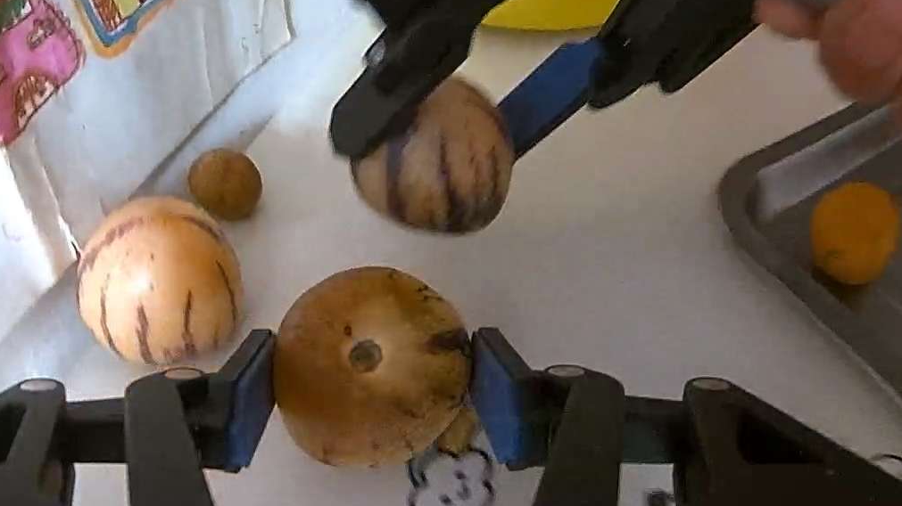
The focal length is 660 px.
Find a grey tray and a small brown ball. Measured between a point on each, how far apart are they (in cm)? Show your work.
Grey tray: pixel (777, 181), depth ~ 22.2 cm
Small brown ball: pixel (224, 183), depth ~ 24.7 cm
Gap across the image ~ 21.2 cm
Depth gap = 24.7 - 22.2 = 2.5 cm
Distance = sqrt(gap across the image**2 + depth gap**2) = sqrt(21.2**2 + 2.5**2) = 21.3 cm
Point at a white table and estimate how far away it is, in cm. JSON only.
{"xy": [617, 280], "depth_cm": 20.8}
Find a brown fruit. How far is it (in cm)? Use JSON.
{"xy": [371, 366], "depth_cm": 12.2}
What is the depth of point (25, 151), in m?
0.176
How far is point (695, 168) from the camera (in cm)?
24.8
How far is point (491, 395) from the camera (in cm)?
11.6
